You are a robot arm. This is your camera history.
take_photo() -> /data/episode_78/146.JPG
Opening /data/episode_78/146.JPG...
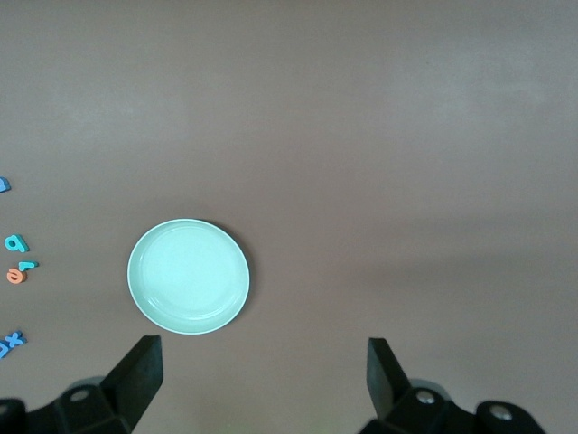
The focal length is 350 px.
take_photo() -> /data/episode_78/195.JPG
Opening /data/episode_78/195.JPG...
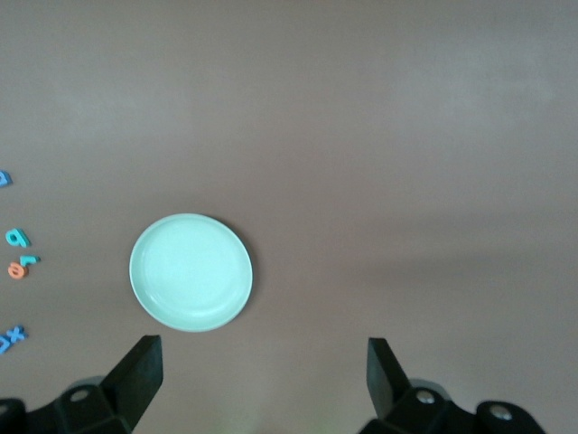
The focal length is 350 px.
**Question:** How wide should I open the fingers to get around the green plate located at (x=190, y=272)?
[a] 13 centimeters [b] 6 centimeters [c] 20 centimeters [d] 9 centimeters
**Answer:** c

